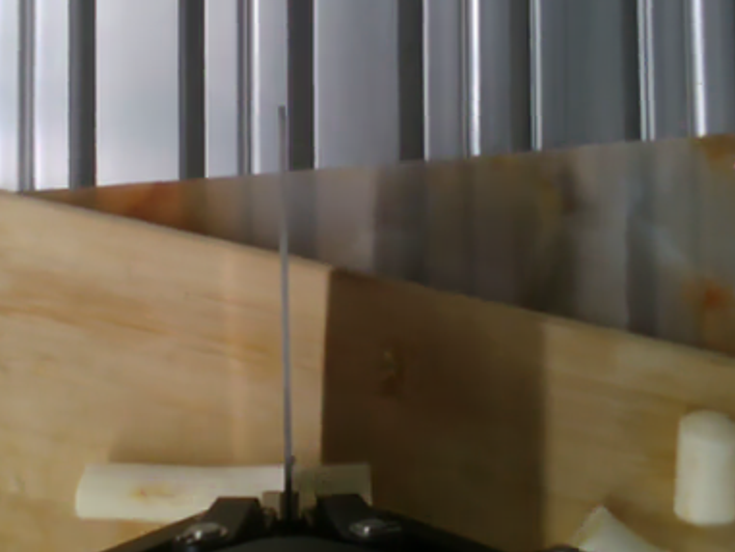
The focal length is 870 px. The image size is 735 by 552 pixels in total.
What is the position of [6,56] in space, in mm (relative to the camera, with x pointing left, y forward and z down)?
(131, 310, -80)

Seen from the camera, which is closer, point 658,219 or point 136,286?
point 136,286

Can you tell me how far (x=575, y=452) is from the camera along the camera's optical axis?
0.969 feet

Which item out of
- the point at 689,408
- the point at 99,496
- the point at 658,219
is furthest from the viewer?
the point at 658,219

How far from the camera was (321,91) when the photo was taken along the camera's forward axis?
1.035ft

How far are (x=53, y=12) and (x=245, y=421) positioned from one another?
0.164 metres

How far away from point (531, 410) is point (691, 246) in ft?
0.277

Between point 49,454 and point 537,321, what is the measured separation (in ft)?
0.557

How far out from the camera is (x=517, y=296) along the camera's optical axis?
31.4cm

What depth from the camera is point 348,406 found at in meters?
0.293

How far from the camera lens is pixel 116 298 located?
0.950 feet

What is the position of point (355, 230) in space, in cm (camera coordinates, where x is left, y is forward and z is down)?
(0.4, 31.3, -1.6)

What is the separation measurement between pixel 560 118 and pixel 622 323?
76 mm

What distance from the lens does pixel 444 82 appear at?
12.52 inches

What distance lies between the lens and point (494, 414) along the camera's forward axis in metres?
0.295

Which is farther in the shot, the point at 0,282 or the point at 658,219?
the point at 658,219

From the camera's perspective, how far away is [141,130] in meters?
0.311

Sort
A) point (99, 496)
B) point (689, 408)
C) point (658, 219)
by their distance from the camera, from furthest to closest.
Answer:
point (658, 219) > point (689, 408) > point (99, 496)

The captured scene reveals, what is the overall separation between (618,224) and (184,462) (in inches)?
6.80

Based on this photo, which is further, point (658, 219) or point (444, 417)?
point (658, 219)

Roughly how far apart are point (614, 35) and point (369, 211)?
0.357 feet

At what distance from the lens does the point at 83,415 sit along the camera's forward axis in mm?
288

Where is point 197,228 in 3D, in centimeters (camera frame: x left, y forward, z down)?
(6.1, 31.0, -1.7)
